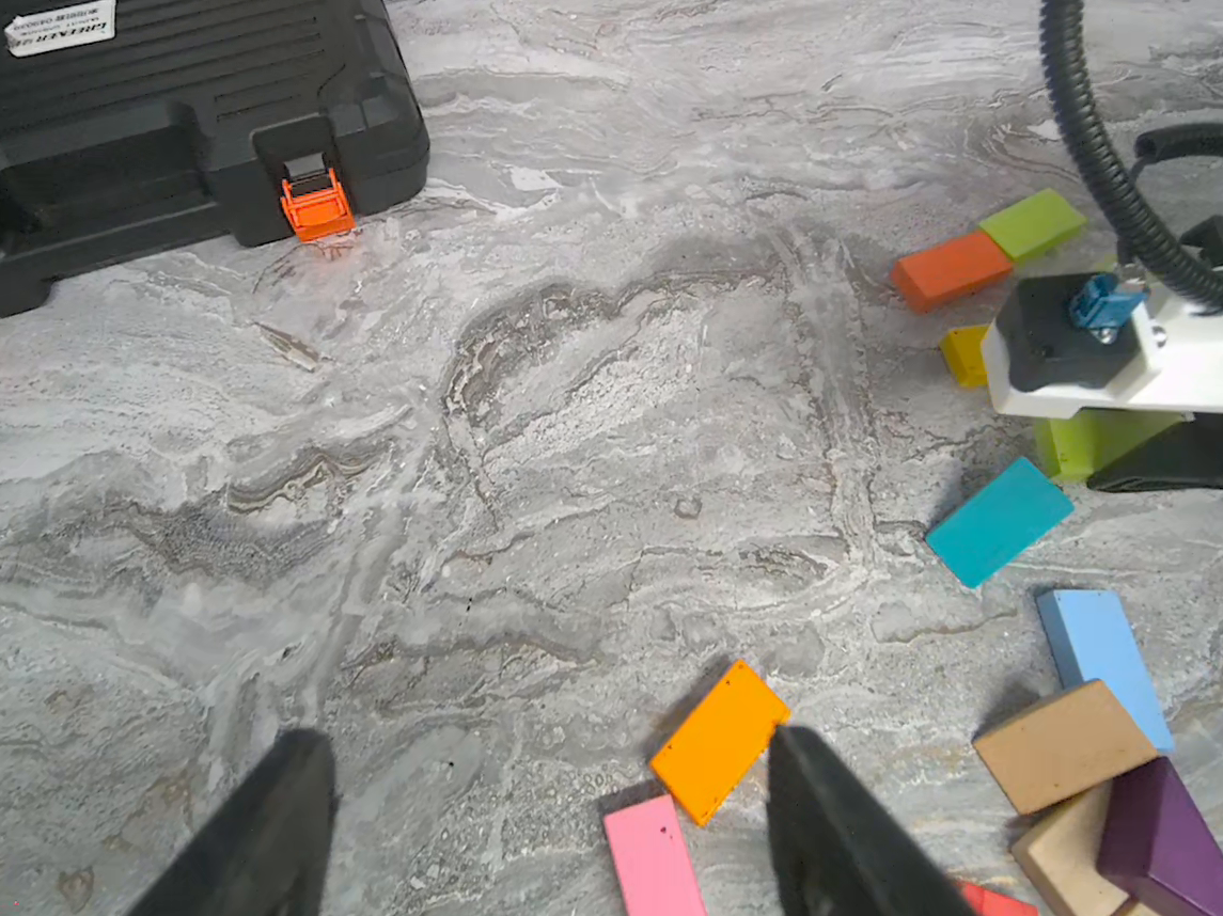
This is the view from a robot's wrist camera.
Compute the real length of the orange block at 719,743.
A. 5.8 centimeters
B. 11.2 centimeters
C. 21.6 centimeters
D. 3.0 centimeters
A
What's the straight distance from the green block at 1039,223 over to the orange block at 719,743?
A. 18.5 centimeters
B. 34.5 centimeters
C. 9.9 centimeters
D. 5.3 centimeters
B
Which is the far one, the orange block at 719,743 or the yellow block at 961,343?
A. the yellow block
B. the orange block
A
